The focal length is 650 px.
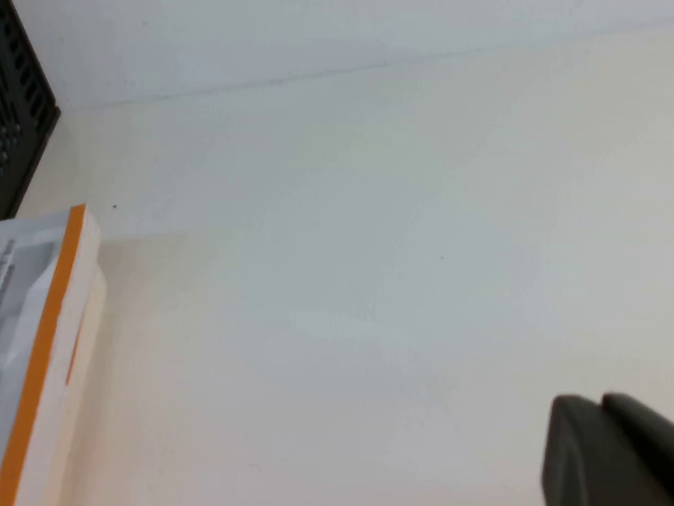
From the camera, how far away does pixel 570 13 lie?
0.579m

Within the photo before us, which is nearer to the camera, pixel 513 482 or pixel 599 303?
pixel 513 482

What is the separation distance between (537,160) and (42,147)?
15.53 inches

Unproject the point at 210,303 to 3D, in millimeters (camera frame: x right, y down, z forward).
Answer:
(-73, 29, 378)

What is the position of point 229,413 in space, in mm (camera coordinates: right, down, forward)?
(-53, 78, 317)

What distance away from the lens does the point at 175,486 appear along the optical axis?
0.290m

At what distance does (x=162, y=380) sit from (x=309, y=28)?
35.5 centimetres

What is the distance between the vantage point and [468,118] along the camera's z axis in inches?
19.77

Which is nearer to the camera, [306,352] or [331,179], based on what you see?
[306,352]

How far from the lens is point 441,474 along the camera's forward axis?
11.00 inches

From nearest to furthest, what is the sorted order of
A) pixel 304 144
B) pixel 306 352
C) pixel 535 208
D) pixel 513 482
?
1. pixel 513 482
2. pixel 306 352
3. pixel 535 208
4. pixel 304 144

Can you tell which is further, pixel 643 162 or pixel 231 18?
pixel 231 18

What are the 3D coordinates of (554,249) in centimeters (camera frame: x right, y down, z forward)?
(12.6, -0.2, 37.9)

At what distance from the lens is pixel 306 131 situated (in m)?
0.516

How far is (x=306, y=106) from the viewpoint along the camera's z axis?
54.8 centimetres

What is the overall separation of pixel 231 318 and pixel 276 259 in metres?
0.053

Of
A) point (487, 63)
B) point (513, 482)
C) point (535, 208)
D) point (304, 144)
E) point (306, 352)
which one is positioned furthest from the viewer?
point (487, 63)

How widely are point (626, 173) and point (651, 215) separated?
45mm

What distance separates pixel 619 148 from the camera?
0.448 m

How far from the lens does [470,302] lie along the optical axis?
35.4 centimetres

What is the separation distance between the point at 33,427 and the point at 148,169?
271mm

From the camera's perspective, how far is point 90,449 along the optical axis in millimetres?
310

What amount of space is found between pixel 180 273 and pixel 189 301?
0.090ft
